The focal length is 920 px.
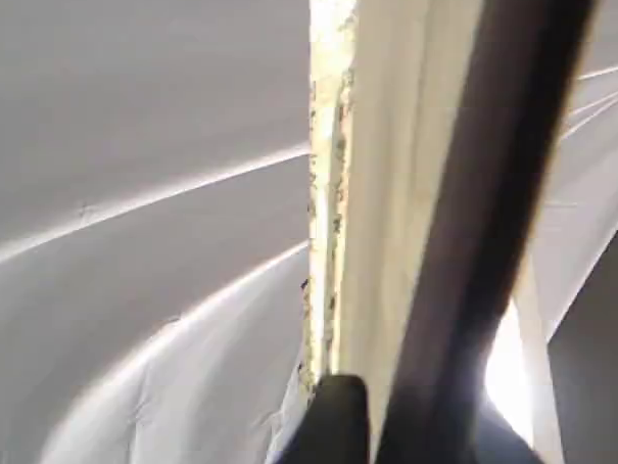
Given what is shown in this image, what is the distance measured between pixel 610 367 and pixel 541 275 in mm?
2942

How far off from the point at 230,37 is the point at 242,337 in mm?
647

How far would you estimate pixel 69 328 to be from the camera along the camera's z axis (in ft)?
5.622

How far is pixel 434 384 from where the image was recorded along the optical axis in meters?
0.093

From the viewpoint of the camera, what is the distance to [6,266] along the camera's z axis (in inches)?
62.64

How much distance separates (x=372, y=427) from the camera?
103 millimetres

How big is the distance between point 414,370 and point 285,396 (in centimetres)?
190.3

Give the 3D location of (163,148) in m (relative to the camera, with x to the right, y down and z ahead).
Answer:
(-0.230, -0.133, 1.497)

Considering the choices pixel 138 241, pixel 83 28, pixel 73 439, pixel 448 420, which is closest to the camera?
pixel 448 420

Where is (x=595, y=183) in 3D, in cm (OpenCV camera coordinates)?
(56.3, -9.6, 177.3)

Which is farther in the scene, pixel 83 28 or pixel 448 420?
pixel 83 28

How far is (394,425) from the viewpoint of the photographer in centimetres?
9.9

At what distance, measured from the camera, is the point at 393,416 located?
0.324ft

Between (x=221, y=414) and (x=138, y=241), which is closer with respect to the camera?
(x=138, y=241)

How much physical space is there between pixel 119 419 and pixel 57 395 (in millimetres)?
143

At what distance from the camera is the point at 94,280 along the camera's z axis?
1.647 m

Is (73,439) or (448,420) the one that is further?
(73,439)

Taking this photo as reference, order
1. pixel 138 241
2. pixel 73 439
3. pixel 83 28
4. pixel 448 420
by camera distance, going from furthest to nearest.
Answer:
pixel 73 439
pixel 138 241
pixel 83 28
pixel 448 420

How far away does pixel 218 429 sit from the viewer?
6.556ft

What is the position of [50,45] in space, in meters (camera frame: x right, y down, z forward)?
(-0.370, -0.269, 1.365)

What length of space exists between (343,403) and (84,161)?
1.431 metres

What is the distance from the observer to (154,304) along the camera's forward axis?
1.710m

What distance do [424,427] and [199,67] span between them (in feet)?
4.482
